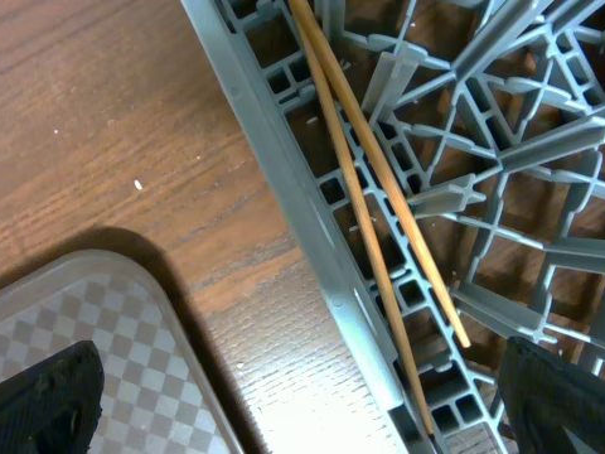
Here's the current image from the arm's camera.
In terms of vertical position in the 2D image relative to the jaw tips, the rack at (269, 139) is further up.
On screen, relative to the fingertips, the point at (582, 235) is higher.
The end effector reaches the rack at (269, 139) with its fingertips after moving 1 cm left, 4 cm up and 7 cm forward.
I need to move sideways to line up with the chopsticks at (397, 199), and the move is 5 cm right.
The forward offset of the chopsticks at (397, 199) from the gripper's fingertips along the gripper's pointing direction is 12 cm.
